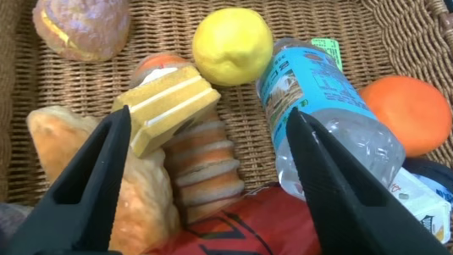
Suppose a tracker confused the two and placed the orange seen at (409, 114) at the lemon's location. In the image, is its error toward the right or left?

Left

If this photo were mirrored top-to-bottom, would the lemon appear on the left or right of the orange seen at (409, 114)?

Left

If objects were handed over in order from the top of the image to the bottom, which of the orange seen at (409, 114) or the lemon would be handed over first?

The lemon

